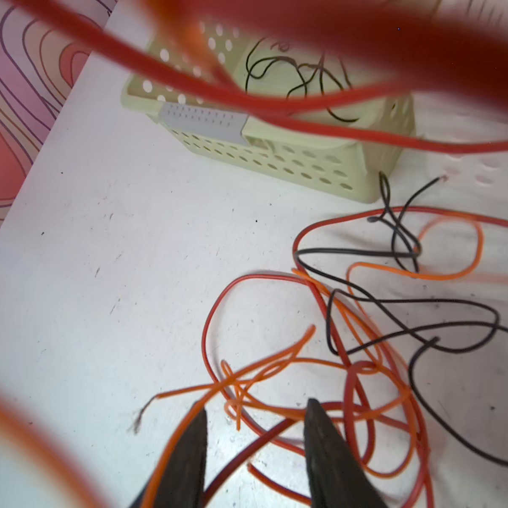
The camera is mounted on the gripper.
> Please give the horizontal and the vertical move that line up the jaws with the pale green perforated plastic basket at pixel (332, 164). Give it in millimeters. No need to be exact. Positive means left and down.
-48, -57
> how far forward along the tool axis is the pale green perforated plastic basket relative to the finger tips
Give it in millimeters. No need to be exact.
99
